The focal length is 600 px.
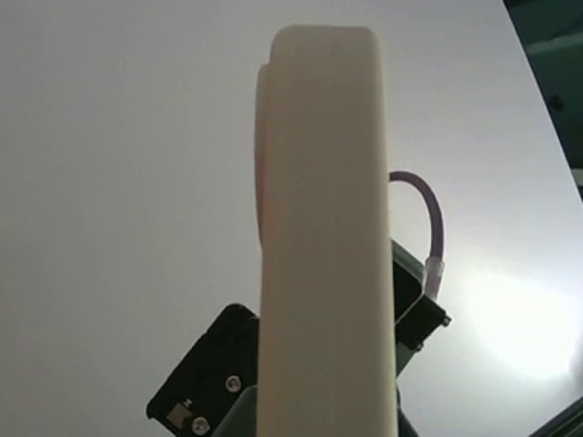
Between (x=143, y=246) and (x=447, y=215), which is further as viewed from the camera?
(x=447, y=215)

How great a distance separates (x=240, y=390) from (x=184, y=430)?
29 millimetres

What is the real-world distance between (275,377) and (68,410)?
0.706 metres

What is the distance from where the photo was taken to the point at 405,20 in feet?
2.514

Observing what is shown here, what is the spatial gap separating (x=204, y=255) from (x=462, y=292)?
1.185ft

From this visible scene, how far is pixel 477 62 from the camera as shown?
31.60 inches

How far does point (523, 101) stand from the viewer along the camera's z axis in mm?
829

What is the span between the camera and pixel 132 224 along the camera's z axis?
69.3 centimetres

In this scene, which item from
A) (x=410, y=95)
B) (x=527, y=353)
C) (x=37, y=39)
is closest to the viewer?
(x=37, y=39)

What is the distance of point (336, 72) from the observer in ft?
0.245

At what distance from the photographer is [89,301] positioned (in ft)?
2.253

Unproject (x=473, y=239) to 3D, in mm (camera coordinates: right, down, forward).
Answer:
(252, 30, 825)

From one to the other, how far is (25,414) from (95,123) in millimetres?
334

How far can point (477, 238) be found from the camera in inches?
32.53

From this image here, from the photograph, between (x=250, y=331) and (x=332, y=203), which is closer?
(x=332, y=203)

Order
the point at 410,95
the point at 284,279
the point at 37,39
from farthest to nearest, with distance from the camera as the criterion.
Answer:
the point at 410,95
the point at 37,39
the point at 284,279

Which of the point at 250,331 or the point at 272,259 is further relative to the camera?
the point at 250,331

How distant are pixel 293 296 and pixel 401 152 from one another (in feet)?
2.415

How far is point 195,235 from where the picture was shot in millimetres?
715

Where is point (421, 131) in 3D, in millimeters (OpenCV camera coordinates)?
(172, -116, 787)

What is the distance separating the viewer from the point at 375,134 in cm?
7.2

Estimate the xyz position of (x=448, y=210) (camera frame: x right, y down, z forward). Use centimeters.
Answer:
(21.4, -1.1, 80.9)

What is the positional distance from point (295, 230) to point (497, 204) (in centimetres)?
81.7
